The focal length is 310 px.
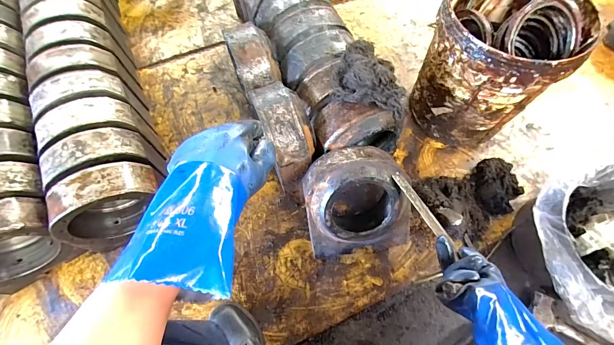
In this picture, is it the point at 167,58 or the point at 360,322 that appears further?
the point at 167,58

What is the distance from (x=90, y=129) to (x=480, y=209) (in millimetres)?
976

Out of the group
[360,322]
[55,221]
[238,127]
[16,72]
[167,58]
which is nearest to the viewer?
[238,127]

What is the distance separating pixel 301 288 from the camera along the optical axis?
0.747 metres

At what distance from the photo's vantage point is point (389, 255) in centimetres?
77.6

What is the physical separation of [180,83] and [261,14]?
37.3cm

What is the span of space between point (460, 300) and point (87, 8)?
1164 millimetres

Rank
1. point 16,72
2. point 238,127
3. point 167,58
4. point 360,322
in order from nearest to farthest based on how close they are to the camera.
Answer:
point 238,127 < point 360,322 < point 16,72 < point 167,58

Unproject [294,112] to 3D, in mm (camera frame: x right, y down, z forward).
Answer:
(-27, -131, 668)

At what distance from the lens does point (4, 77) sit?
0.785 meters

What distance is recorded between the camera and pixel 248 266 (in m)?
0.774

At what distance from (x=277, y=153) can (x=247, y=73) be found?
9.22 inches

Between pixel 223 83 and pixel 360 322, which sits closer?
pixel 360 322

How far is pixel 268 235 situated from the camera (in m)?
0.807

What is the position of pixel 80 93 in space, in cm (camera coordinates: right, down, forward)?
(-54.9, -19.2, 74.0)

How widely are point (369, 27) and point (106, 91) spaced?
849mm

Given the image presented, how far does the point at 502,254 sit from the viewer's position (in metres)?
0.789

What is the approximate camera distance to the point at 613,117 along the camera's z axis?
96.4 cm

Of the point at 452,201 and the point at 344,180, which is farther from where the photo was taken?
the point at 452,201

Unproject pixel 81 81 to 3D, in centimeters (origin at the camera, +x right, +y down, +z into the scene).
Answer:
(-54.9, -22.2, 74.3)

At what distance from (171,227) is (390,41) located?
1015mm

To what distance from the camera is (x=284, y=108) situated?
0.671 m

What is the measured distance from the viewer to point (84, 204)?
0.600 meters
